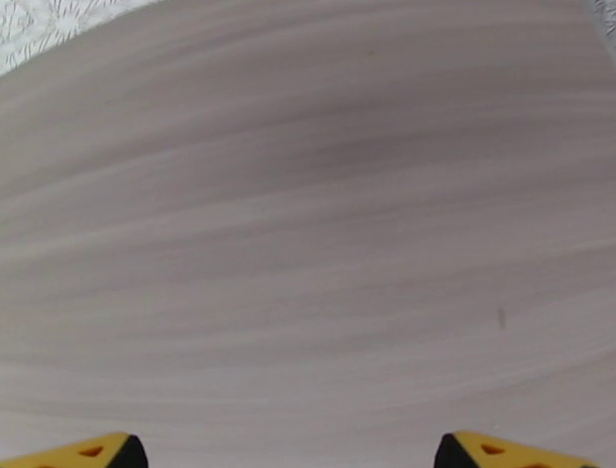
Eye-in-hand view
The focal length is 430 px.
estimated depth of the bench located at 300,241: 28.6 centimeters.
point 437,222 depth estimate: 27.5 centimeters.
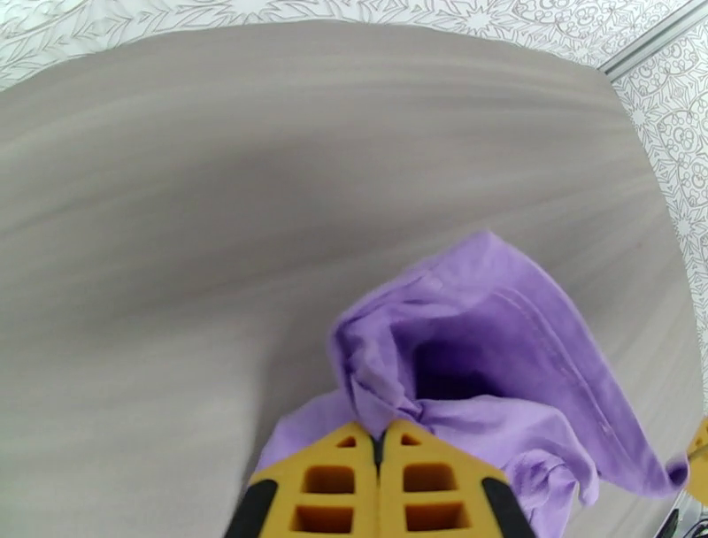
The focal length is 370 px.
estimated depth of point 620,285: 33.0 centimeters.
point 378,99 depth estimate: 25.3 centimeters.
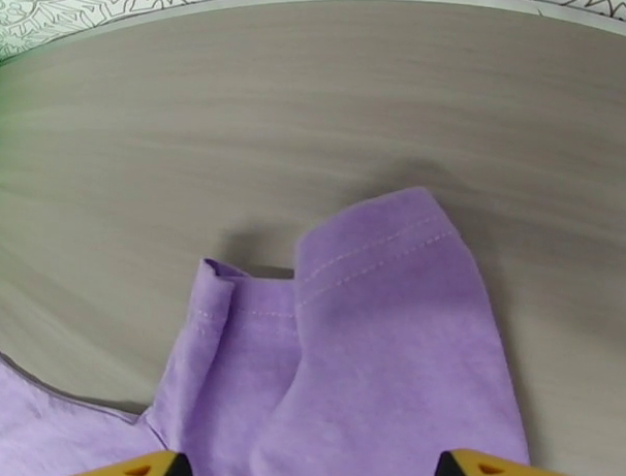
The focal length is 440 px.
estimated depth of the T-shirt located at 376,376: 13.8 centimeters.
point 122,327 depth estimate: 20.0 centimeters.
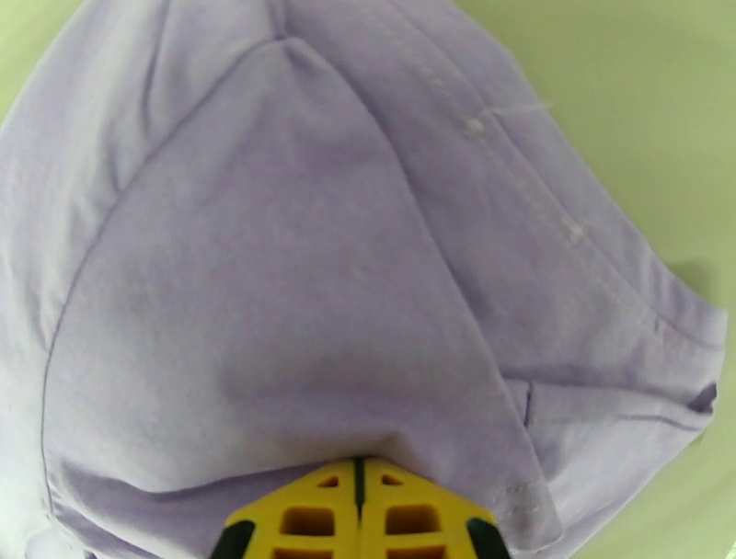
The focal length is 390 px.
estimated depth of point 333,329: 8.4 centimeters.
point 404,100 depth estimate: 7.7 centimeters.
